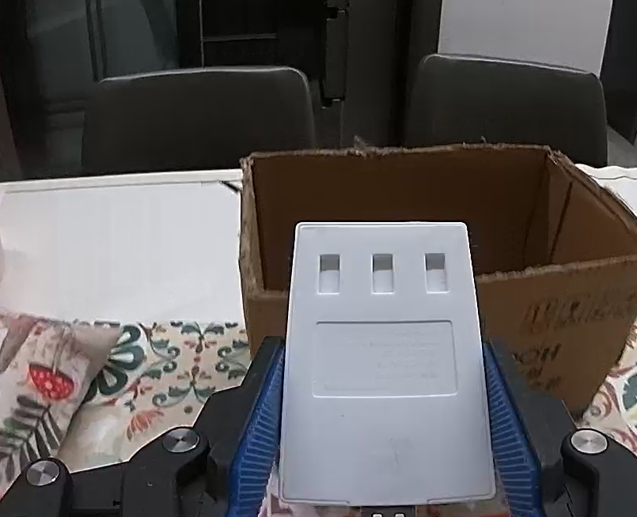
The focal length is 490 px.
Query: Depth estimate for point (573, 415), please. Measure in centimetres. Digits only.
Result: 30.6
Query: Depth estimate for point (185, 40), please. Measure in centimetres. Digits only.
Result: 137.2
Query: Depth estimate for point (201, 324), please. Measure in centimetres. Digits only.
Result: 40.9
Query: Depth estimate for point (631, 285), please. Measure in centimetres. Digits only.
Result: 22.5
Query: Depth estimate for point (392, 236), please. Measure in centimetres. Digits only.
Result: 12.5
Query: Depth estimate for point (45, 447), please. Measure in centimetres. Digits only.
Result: 26.9
